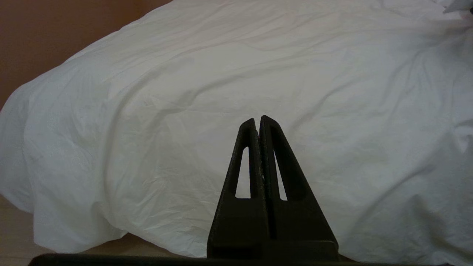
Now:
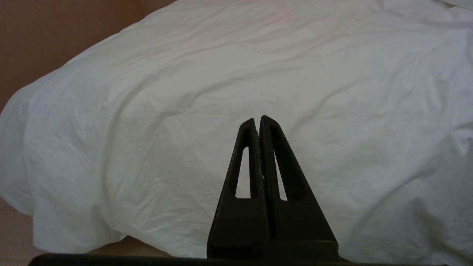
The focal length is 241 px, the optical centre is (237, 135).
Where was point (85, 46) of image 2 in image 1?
[85, 44]
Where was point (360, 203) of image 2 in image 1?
[360, 200]
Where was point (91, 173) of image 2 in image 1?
[92, 170]
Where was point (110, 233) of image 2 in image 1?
[111, 231]
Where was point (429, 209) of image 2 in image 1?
[429, 206]
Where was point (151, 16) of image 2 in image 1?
[151, 13]
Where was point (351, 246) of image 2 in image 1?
[351, 243]
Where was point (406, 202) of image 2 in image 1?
[405, 199]
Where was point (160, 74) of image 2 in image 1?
[161, 72]
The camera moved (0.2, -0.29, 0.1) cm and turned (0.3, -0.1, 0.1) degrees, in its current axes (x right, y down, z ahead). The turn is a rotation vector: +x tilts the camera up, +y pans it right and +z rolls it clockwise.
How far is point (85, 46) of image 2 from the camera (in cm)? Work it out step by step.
In image 1: (85, 44)
Lens distortion: small
Corrected for the turn = (85, 44) rotated by (-0.3, 0.1, -0.1) degrees = (86, 46)
Parallax in x = 86 - 85 = 1 px, too small to triangulate
Depth: about 172.1 cm
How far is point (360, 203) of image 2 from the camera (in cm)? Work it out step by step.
In image 1: (360, 200)
Lens distortion: small
Corrected for the turn = (360, 200) rotated by (-0.3, 0.1, -0.1) degrees = (361, 201)
Parallax in y = 201 - 203 = -2 px, too small to triangulate
Depth: about 40.8 cm
